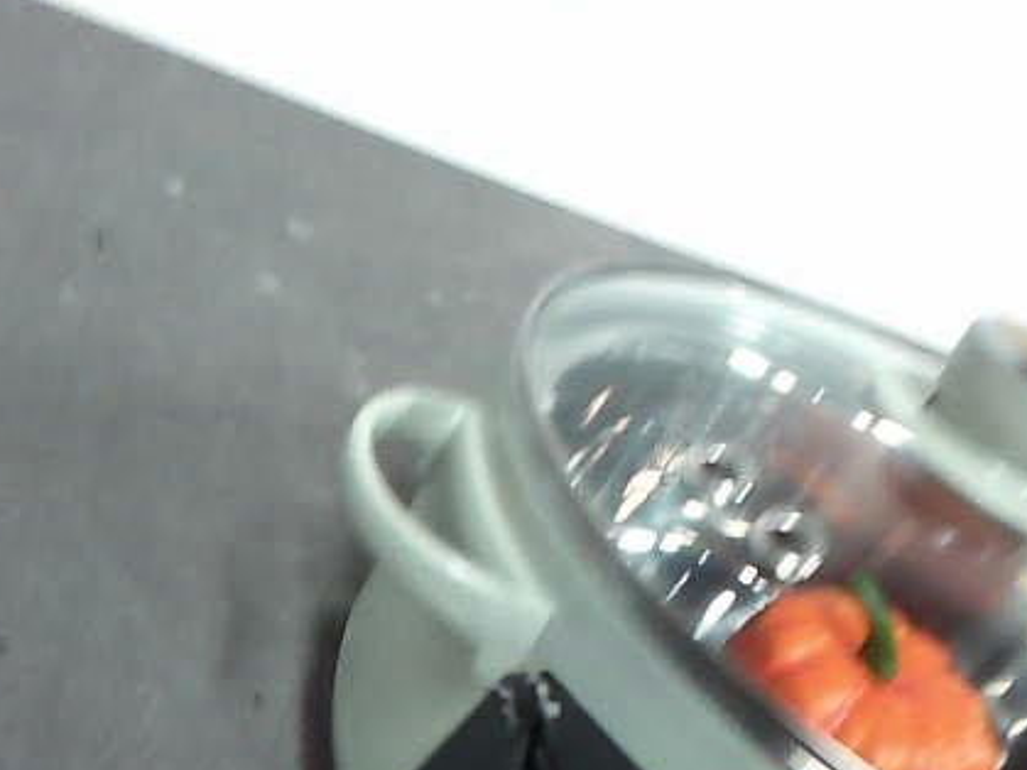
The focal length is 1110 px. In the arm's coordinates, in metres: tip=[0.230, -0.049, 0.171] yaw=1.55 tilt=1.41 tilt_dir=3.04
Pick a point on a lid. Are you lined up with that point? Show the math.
Lid: at (878, 606)
Where the gripper would land if it went straight down: below the picture
Gap right in the picture ~ 0.130 m
Gap up in the picture ~ 0.150 m
Picture right, in the arm's axes = (cos(yaw), sin(yaw)) = (cos(1.55), sin(1.55)) = (0.021, 1.000)
Picture up, in the arm's axes = (-sin(yaw), cos(yaw)) = (-1.000, 0.021)
Move = gap right * picture right + gap up * picture up = 0.130 * (0.021, 1.000) + 0.150 * (-1.000, 0.021) = (-0.147, 0.133) m
Target = tip + move = (0.230, -0.049) + (-0.147, 0.133) = (0.083, 0.084) m
Length of the move = sqrt((-0.147)**2 + 0.133**2) = 0.198 m
Lined up (within 0.02 m)? 0.198 >= 0.02, so no
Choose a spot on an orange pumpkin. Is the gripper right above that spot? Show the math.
Orange pumpkin: at (866, 690)
Where the gripper would land if it went straight down: below the picture
Gap right in the picture ~ 0.128 m
Gap up in the picture ~ 0.128 m
Picture right, in the arm's axes = (cos(yaw), sin(yaw)) = (cos(1.55), sin(1.55)) = (0.021, 1.000)
Picture up, in the arm's axes = (-sin(yaw), cos(yaw)) = (-1.000, 0.021)
Move = gap right * picture right + gap up * picture up = 0.128 * (0.021, 1.000) + 0.128 * (-1.000, 0.021) = (-0.125, 0.131) m
Target = tip + move = (0.230, -0.049) + (-0.125, 0.131) = (0.105, 0.082) m
Length of the move = sqrt((-0.125)**2 + 0.131**2) = 0.181 m
Lined up (within 0.02 m)? 0.181 >= 0.02, so no
